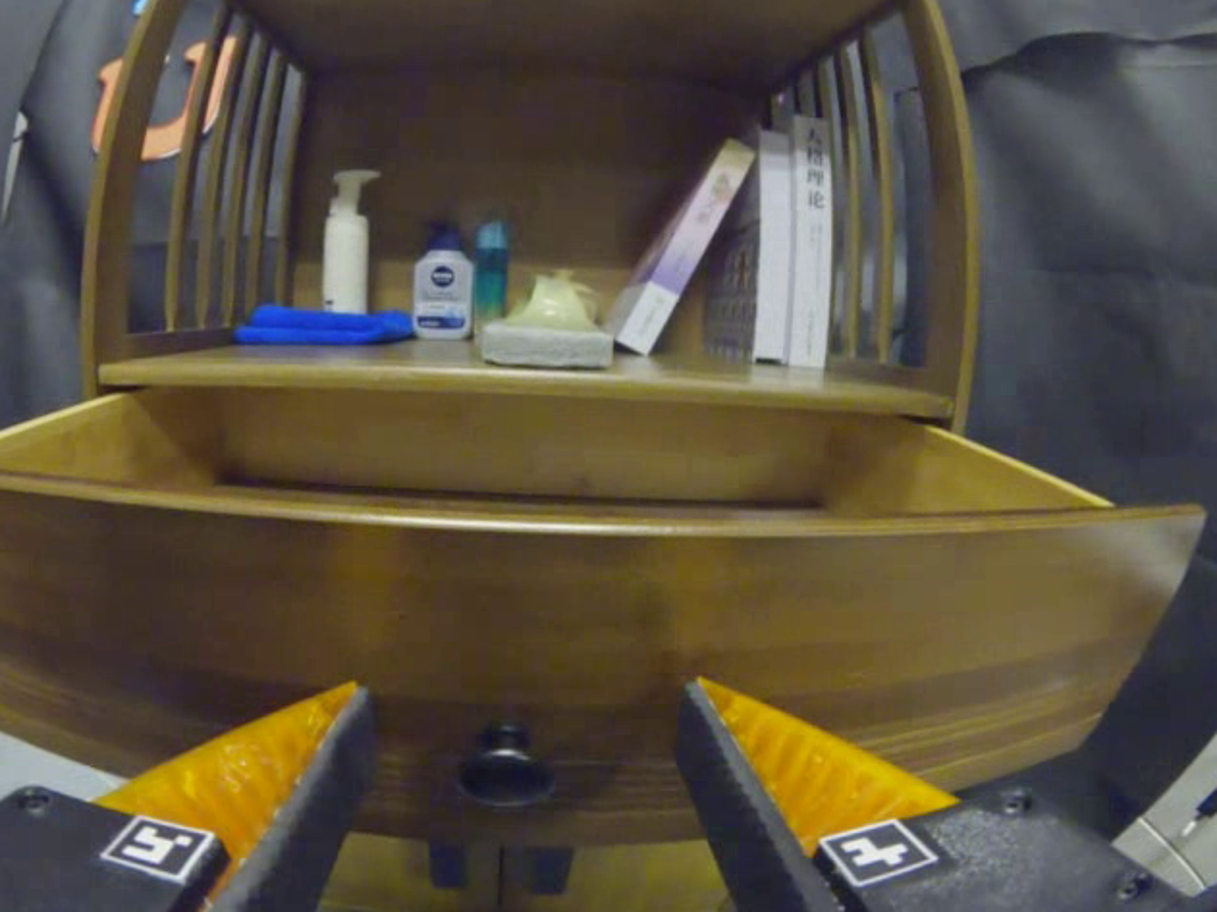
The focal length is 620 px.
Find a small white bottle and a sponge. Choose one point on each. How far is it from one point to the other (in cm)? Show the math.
Small white bottle: pixel (346, 226), depth ≈ 54.6 cm
Sponge: pixel (535, 348), depth ≈ 33.5 cm
Difference across the image ≈ 26.2 cm
Depth difference = 54.6 − 33.5 = 21.1 cm
Straight-line distance = √(difference across the image² + depth difference²) = √(26.2² + 21.1²) = 33.6 cm
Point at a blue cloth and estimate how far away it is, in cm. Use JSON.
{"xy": [278, 322], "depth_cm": 50.3}
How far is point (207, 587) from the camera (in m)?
0.140
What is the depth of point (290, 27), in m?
0.426
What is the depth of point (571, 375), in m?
0.322
